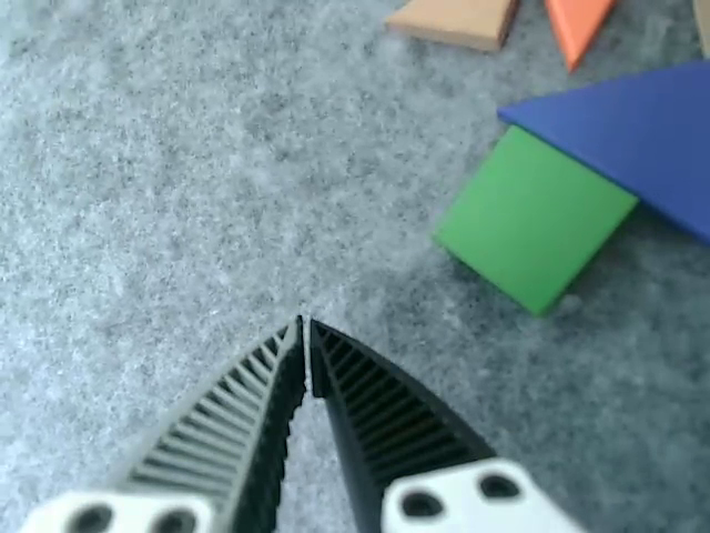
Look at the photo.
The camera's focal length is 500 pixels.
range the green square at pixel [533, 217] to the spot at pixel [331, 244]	0.06 m
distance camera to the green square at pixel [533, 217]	0.13 m
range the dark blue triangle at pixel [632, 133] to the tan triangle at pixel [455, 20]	0.06 m
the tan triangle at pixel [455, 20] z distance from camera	0.14 m
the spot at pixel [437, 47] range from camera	0.15 m
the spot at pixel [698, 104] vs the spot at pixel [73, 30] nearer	The spot at pixel [698, 104]
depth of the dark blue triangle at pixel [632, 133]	0.12 m
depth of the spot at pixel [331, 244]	0.15 m
